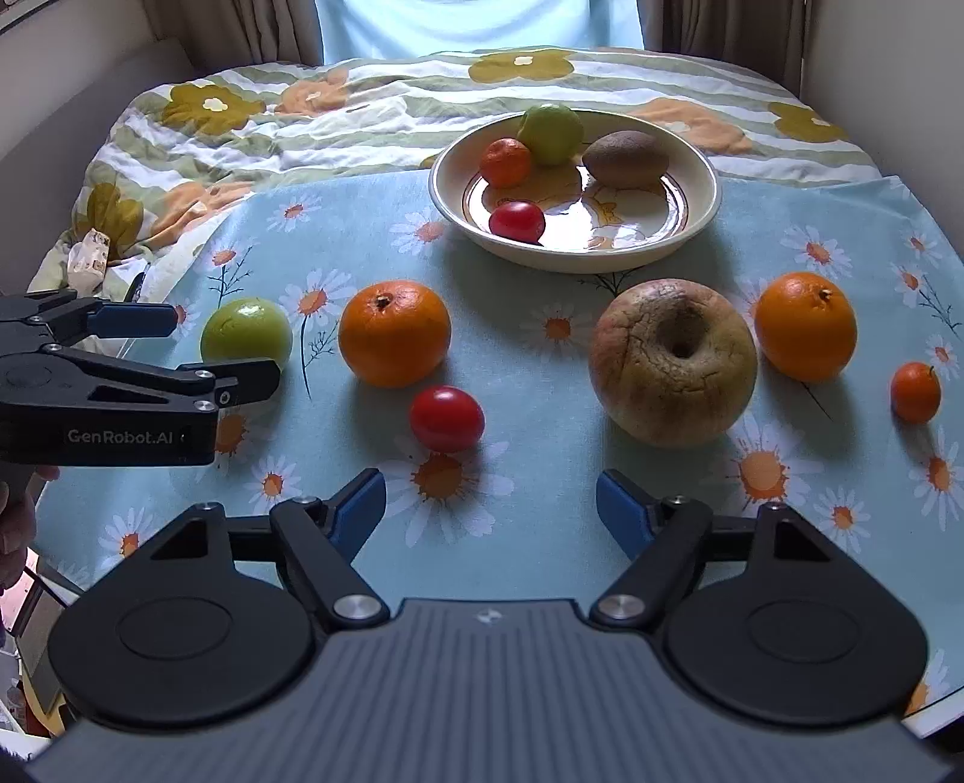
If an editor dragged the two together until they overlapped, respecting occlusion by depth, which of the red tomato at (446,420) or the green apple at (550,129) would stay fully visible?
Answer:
The red tomato
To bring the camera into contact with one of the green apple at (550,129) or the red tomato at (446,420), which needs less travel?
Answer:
The red tomato
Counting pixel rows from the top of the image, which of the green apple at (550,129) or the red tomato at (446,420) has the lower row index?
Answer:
The green apple
